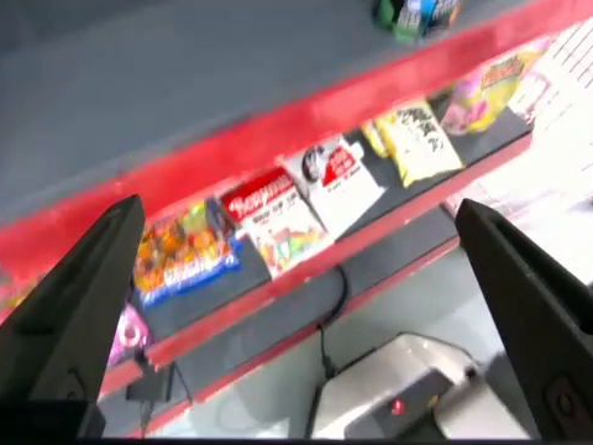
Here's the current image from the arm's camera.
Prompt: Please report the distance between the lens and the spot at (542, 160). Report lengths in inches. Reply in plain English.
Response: From where the picture was taken, the spot at (542, 160) is about 54.1 in away.

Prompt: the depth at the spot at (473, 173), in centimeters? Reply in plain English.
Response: The z-distance from the camera to the spot at (473, 173) is 84.4 cm.

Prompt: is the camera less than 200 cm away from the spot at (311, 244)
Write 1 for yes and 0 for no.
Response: 1

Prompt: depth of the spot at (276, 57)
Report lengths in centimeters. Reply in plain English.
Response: The camera sees the spot at (276, 57) at a depth of 31.3 cm.

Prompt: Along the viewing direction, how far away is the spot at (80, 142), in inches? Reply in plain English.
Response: From where the picture was taken, the spot at (80, 142) is about 10.2 in away.

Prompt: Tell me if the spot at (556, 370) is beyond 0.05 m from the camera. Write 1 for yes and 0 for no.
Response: 1

